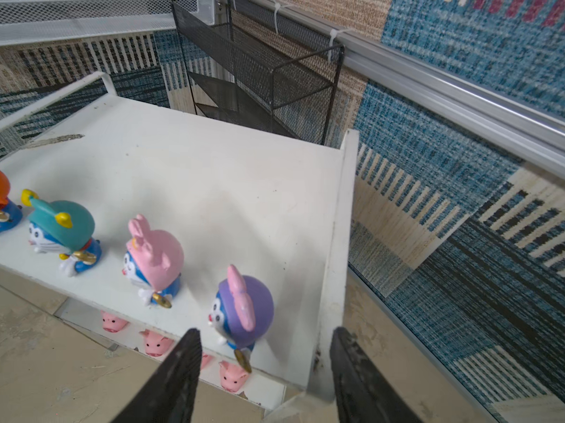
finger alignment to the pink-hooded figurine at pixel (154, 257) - Left by 1.9 inches, up by 0.8 inches
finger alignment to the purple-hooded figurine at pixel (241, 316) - Left by 0.4 inches, up by 0.4 inches
